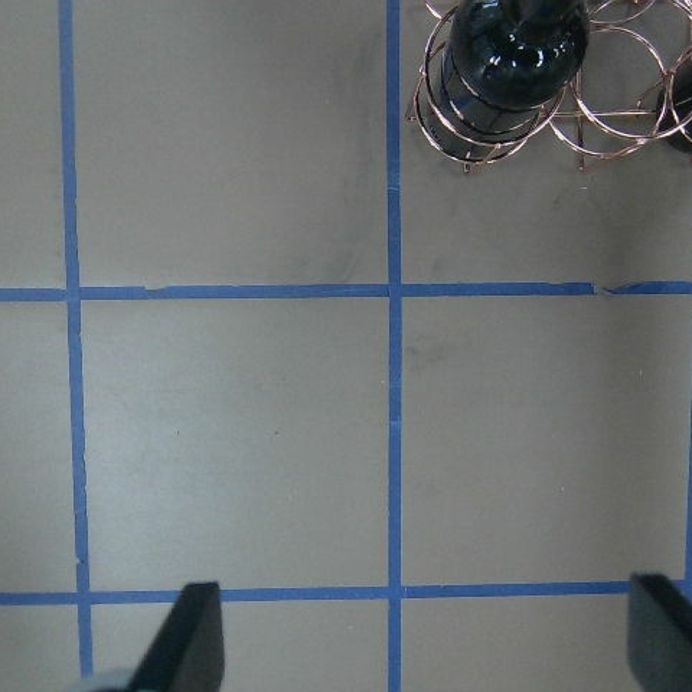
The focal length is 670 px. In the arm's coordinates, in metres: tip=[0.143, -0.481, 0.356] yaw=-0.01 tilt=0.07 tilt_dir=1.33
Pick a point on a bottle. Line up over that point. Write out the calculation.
Bottle: pixel (513, 51)
Spot straight below the gripper: (380, 410)
Gap right in the picture ~ 0.064 m
Gap up in the picture ~ 0.202 m
Picture right, in the arm's axes = (cos(yaw), sin(yaw)) = (cos(-0.01), sin(-0.01)) = (1.000, -0.010)
Picture up, in the arm's axes = (-sin(yaw), cos(yaw)) = (0.010, 1.000)
Move = gap right * picture right + gap up * picture up = 0.064 * (1.000, -0.010) + 0.202 * (0.010, 1.000) = (0.066, 0.201) m
New position = tip + move = (0.143, -0.481) + (0.066, 0.201) = (0.209, -0.280) m
Distance to move = sqrt(0.066**2 + 0.201**2) = 0.212 m
Lined up already (within 0.02 m)? 0.212 >= 0.02, so no
